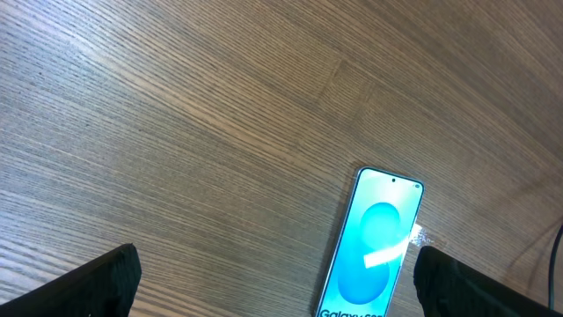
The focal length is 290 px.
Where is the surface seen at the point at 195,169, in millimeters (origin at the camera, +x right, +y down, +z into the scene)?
(-63, 8, 210)

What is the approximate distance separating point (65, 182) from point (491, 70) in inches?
14.77

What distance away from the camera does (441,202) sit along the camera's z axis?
0.278 metres

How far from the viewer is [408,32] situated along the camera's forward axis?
0.247 meters

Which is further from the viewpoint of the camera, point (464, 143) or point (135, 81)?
point (464, 143)

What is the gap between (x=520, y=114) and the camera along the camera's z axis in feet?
0.966

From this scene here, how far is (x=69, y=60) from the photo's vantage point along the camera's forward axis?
0.180m

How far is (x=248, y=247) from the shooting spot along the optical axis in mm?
228

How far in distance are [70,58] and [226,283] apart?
19.2cm

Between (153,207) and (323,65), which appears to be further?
(323,65)

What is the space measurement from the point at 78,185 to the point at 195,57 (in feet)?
0.385

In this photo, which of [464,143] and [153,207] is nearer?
[153,207]

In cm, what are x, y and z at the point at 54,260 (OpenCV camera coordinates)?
(-15.3, 6.8, 19.1)

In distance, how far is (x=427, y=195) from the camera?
0.272m

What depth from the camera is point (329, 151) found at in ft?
0.781

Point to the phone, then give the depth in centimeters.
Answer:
(374,246), 25.1 centimeters

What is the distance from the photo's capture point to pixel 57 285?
0.213ft

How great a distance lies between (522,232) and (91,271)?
0.402m
